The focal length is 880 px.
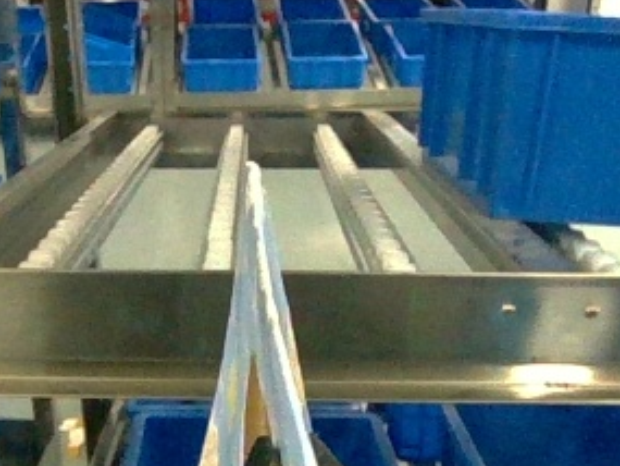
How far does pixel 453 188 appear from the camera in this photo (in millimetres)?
917

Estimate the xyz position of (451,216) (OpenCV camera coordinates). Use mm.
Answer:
(138, -15, 892)

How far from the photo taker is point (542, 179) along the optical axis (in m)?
0.777

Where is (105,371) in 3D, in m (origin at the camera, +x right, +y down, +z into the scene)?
(-0.150, 0.102, 0.634)

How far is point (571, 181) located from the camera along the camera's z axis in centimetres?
77.9

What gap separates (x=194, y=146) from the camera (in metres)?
1.408

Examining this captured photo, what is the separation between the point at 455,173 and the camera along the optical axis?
915mm

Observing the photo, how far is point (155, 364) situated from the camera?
2.092 feet

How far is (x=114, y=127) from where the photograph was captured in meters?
1.371

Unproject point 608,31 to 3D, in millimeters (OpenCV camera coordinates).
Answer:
(231, -157, 727)

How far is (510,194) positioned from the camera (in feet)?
2.558

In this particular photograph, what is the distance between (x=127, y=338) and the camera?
62.0 cm
